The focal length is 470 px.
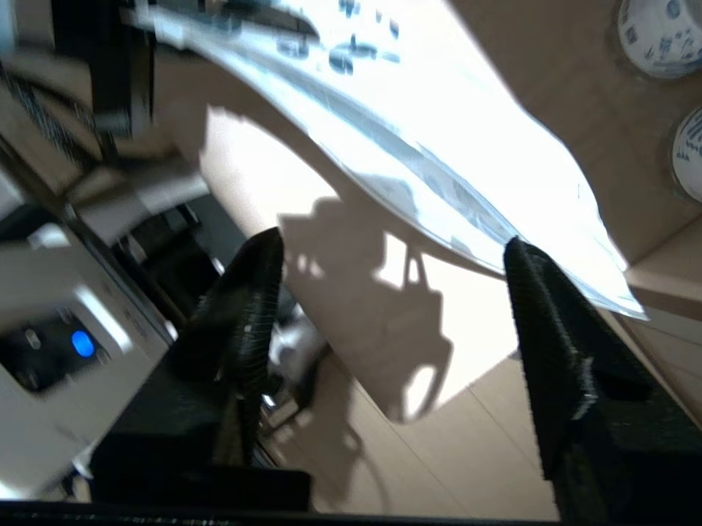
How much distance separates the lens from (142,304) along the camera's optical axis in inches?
17.91

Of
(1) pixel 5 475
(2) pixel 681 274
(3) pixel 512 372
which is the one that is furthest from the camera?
(3) pixel 512 372

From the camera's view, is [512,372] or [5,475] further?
[512,372]

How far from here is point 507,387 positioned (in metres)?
1.135

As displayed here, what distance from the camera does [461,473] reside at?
3.822 feet

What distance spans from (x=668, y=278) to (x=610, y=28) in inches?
6.88

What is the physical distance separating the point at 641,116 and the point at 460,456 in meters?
1.019

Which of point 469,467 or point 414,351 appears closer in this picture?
point 414,351

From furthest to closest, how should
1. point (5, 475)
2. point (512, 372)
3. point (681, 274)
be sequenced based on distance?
point (512, 372) > point (681, 274) > point (5, 475)

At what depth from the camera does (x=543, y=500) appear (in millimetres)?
1172

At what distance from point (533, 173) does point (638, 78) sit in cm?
10.2

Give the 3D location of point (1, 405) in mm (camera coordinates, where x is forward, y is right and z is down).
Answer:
(234, -173, 71)

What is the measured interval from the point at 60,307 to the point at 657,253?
43.1 cm

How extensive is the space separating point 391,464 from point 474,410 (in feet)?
0.807

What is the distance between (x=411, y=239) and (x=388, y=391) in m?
0.113

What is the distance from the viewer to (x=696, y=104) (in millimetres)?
324

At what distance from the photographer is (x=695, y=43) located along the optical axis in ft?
0.845

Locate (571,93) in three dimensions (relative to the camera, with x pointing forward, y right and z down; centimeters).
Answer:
(32.6, 15.3, -11.8)

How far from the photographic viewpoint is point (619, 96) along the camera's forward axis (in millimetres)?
325

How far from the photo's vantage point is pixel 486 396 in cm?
114.1

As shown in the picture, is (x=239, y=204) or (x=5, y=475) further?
(x=239, y=204)

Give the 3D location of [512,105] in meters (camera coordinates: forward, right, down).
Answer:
(0.325, 0.111, -0.109)

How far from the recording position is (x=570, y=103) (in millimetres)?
326
